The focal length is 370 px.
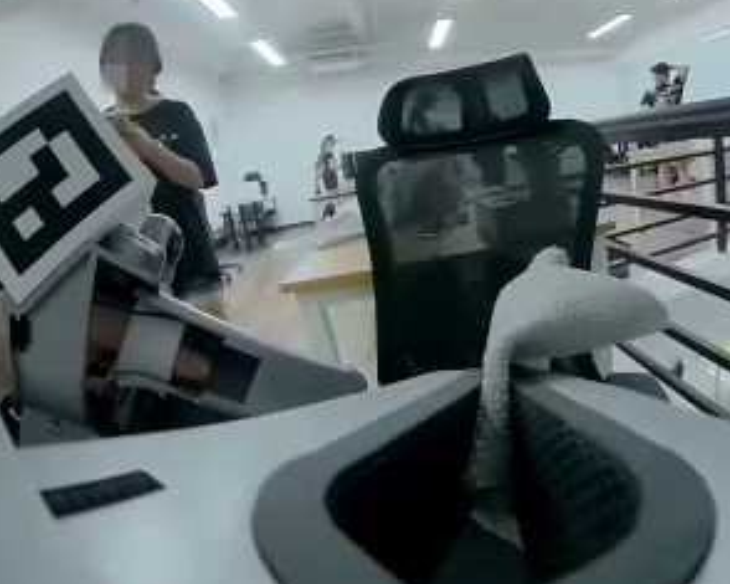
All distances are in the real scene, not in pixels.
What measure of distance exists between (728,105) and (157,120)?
1.546 metres

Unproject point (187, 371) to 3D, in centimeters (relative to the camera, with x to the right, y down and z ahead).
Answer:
(-6.7, 3.1, 15.0)

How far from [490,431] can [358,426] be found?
0.132 ft

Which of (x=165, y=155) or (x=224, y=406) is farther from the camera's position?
(x=165, y=155)

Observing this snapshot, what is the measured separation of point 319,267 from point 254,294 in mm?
2888

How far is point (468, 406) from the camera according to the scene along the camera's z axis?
10.1 centimetres

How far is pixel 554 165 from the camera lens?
570 millimetres

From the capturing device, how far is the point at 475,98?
64.4 centimetres

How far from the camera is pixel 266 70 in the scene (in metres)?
4.886

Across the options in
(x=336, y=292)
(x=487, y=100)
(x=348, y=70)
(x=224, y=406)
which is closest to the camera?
(x=224, y=406)

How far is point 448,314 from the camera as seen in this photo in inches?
28.96

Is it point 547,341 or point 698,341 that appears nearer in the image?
point 547,341

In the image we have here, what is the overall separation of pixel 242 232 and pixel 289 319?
314.0 centimetres

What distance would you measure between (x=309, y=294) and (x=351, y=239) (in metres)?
0.348

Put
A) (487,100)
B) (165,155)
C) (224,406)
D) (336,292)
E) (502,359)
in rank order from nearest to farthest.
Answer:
(502,359) → (224,406) → (487,100) → (336,292) → (165,155)

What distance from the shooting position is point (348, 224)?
4.131ft

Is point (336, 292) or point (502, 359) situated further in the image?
point (336, 292)

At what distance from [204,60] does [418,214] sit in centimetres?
556.7

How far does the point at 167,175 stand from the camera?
1.155 metres

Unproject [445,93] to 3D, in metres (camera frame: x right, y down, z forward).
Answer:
(0.146, -0.400, 0.680)

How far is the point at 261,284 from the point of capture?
156.49 inches

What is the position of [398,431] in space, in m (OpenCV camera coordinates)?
(0.006, 0.030, 0.083)

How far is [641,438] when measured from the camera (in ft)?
0.205
